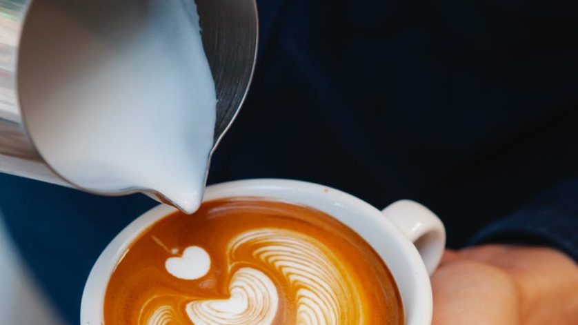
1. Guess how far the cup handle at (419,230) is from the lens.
296mm
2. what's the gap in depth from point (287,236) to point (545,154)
89mm
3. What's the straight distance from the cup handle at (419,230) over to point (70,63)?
112mm
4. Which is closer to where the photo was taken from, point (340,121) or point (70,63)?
point (70,63)
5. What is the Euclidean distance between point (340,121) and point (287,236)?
84mm
